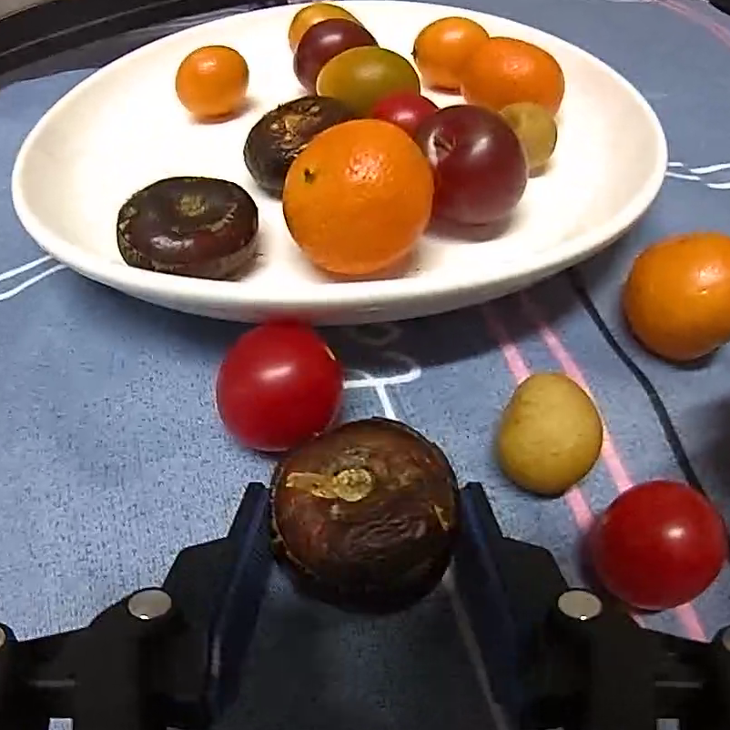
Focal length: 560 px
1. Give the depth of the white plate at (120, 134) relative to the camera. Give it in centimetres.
~22.3 centimetres
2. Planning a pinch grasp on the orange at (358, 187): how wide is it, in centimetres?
~4.1 centimetres
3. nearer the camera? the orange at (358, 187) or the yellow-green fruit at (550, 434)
The yellow-green fruit
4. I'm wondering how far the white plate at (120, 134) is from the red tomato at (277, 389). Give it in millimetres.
~176 millimetres
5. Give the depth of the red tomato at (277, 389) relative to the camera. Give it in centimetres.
~11.9 centimetres
